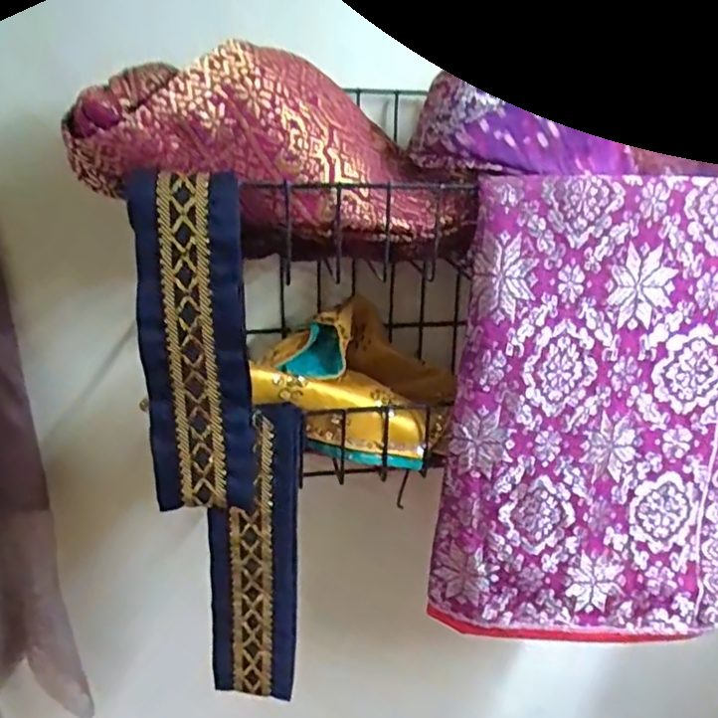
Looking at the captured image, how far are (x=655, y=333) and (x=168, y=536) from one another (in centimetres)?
37.9

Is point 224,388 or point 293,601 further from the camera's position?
point 293,601

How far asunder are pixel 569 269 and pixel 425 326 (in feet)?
0.480

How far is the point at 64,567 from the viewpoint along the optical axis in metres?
0.451

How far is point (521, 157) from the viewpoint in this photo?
33.9 centimetres

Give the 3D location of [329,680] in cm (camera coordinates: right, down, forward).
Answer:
(-2.9, 31.5, 60.8)

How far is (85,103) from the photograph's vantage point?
283mm

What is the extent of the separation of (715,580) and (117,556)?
1.379 feet

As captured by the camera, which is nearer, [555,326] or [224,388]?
[224,388]

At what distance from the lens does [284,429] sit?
34.8 centimetres

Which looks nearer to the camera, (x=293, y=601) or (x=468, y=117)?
(x=468, y=117)

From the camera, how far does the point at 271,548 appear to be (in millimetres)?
356

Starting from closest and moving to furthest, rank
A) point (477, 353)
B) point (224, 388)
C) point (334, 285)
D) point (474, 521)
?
1. point (224, 388)
2. point (477, 353)
3. point (474, 521)
4. point (334, 285)

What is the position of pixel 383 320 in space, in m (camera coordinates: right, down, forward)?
(0.018, -0.028, 0.461)

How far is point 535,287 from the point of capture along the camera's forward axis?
346 mm

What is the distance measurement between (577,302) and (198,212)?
8.36 inches

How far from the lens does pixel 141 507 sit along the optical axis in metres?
0.482

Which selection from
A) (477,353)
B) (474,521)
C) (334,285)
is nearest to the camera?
(477,353)

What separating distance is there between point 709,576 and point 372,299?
0.961 feet

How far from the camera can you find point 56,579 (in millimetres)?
450

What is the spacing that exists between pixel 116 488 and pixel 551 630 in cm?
32.6

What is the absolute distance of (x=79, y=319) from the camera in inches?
17.19

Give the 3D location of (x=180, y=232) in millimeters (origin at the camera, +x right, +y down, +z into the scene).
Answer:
(-85, -61, 297)
